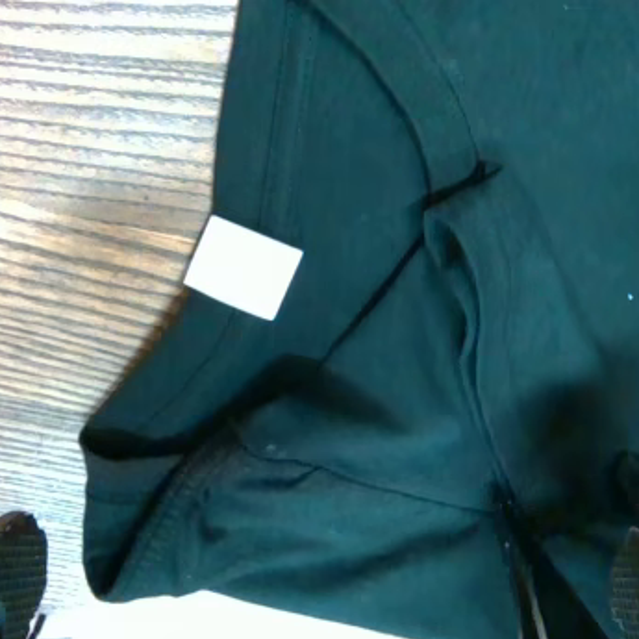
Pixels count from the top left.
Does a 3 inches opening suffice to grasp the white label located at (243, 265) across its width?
Yes

